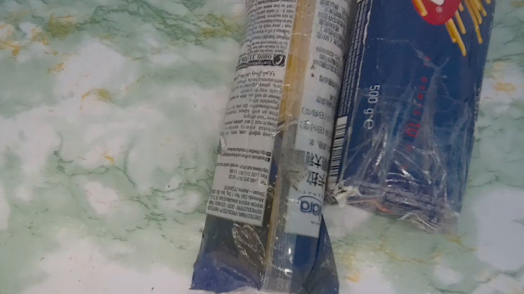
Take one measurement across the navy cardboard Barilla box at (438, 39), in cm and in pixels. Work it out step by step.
Physical size: about 7.0 cm
Edges: (354, 26), (487, 47)
Size in the image = sqrt((487 - 354)^2 + (47 - 26)^2) = 135 px
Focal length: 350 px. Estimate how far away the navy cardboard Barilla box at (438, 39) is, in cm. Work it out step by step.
Distance = focal length * physical size / size in the image = 350 * 7.0 / 135 = 18.1 cm
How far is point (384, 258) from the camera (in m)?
0.21
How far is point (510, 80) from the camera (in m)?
0.22
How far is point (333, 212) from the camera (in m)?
0.21
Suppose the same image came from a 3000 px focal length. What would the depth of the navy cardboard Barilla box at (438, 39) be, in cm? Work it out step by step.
Distance = focal length * physical size / size in the image = 3000 * 7.0 / 135 = 155.6 cm
